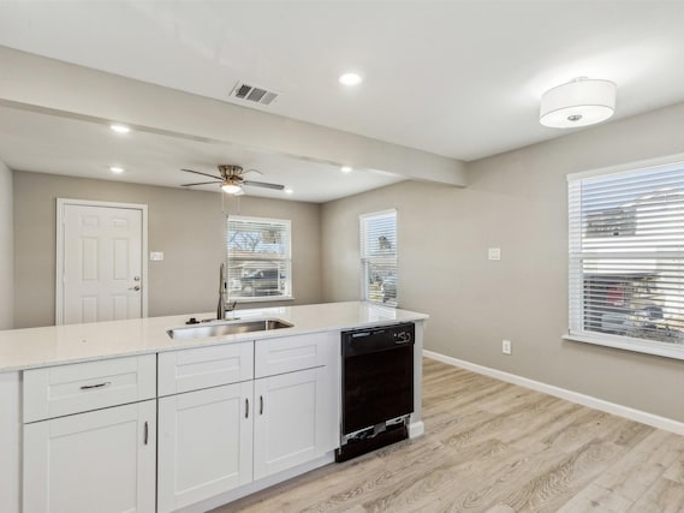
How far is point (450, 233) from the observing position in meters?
4.34

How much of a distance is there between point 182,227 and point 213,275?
869mm

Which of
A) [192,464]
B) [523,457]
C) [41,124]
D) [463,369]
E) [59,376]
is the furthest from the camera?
[463,369]

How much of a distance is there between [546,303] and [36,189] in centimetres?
595

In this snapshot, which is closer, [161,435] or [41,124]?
[161,435]

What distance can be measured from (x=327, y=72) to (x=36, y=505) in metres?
2.60

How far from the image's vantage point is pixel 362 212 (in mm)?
5700

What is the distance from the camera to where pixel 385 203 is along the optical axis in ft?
17.3

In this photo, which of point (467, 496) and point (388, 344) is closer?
point (467, 496)

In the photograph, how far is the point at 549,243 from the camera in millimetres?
3365

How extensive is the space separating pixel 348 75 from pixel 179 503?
8.43ft

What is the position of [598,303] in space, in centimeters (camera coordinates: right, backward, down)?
(223, -308, 41)

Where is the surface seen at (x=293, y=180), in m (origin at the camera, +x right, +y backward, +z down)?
(-0.67, -4.84, -1.05)

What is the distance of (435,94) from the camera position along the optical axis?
2.49 meters

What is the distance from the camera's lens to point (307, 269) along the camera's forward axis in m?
6.54

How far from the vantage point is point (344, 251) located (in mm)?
6091

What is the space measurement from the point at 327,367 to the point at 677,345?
262cm

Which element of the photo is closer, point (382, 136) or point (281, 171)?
point (382, 136)

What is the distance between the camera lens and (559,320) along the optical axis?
331 centimetres

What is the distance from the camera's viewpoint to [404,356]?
251 cm

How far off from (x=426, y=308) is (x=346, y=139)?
254cm

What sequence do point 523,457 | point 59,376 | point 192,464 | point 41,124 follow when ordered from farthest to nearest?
point 41,124 → point 523,457 → point 192,464 → point 59,376

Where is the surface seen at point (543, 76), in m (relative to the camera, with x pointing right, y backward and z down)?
(1.29, -2.26, -1.15)
